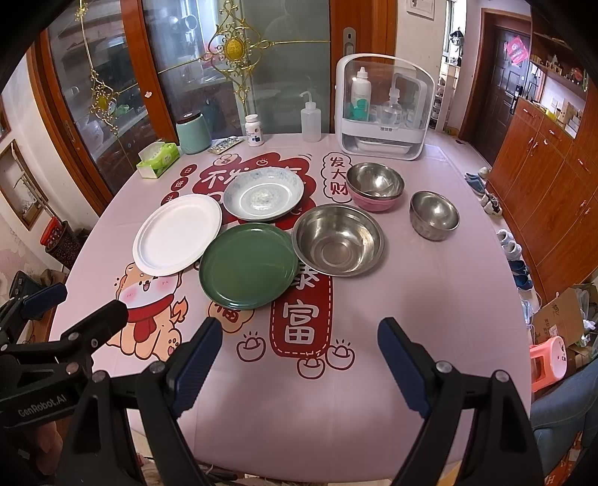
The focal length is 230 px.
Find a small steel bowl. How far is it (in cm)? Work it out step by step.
Position in the image: (339, 240)
Edges: (292, 240), (384, 240)
Apparent span = 384 - 292 = 92 px
Real span ~ 15.3 cm
Depth = focal length * real span / apparent span = 230 * 15.3 / 92 = 38.2 cm
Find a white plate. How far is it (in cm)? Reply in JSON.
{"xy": [177, 233], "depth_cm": 45.9}
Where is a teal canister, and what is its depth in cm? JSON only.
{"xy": [194, 137], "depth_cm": 62.5}
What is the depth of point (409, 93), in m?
0.438
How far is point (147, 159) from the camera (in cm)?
57.7
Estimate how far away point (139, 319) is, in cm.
34.5
